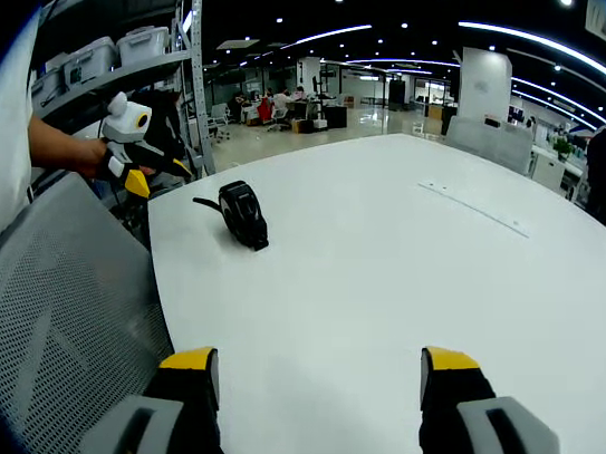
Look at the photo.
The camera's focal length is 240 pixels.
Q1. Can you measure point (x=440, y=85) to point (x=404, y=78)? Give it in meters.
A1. Roughly 0.99 meters

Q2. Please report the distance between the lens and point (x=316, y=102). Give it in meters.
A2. Roughly 4.31 meters

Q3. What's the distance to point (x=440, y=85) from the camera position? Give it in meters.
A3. Roughly 4.54 meters

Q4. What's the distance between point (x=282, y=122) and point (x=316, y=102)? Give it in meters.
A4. Roughly 0.89 meters

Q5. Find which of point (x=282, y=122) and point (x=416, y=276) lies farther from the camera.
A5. Point (x=282, y=122)

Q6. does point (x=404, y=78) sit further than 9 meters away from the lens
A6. No

